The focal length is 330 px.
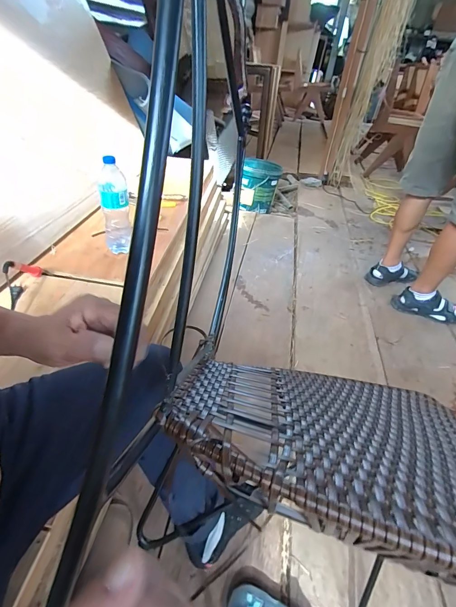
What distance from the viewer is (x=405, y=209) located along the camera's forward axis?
1.307m

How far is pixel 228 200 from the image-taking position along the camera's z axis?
2.074 m

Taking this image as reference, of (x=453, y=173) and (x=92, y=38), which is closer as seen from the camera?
(x=453, y=173)

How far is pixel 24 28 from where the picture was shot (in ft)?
3.204

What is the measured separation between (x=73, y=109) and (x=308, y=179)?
6.293 feet

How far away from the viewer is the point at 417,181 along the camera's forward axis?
1191mm

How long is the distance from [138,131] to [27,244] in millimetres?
843

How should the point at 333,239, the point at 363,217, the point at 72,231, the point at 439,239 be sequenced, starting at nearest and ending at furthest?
the point at 72,231 → the point at 439,239 → the point at 333,239 → the point at 363,217

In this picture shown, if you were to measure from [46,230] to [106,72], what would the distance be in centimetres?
85.6

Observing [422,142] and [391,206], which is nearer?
[422,142]

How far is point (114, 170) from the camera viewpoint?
1.224 meters

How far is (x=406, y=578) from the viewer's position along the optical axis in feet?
2.227

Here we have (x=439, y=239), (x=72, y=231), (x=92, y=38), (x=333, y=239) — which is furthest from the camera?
(x=333, y=239)

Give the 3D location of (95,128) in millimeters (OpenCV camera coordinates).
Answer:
(-487, -644, 1196)

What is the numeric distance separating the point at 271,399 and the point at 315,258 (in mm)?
1485

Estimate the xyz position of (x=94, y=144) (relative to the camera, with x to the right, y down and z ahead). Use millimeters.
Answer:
(-484, -577, 1180)

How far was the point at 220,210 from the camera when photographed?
1.799 metres

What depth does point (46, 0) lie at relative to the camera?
1.084 meters

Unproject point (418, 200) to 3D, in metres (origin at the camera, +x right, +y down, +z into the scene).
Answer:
(0.740, -0.399, 1.266)

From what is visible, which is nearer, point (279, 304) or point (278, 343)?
point (278, 343)

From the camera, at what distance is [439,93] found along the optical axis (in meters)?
0.963

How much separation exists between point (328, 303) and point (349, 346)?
22.0cm

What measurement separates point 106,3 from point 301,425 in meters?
2.334
